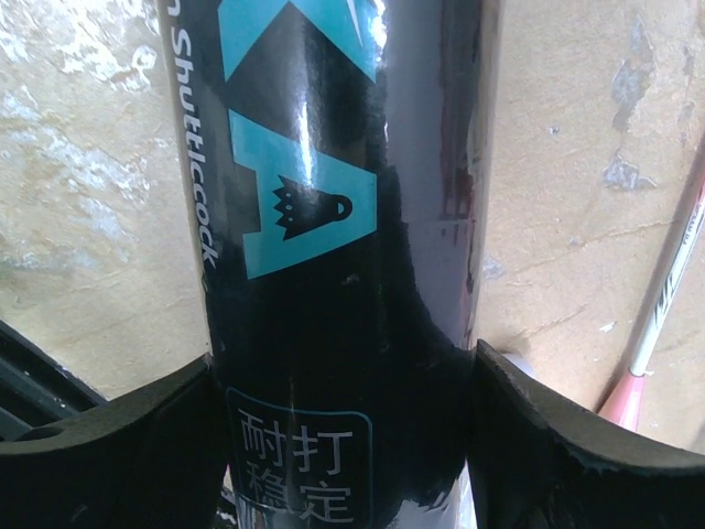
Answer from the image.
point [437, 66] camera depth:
7.8cm.
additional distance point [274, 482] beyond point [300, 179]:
2.4cm.
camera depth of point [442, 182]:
8.6cm.
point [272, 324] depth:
9.2cm.
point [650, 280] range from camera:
22.3cm.
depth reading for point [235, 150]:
8.3cm.
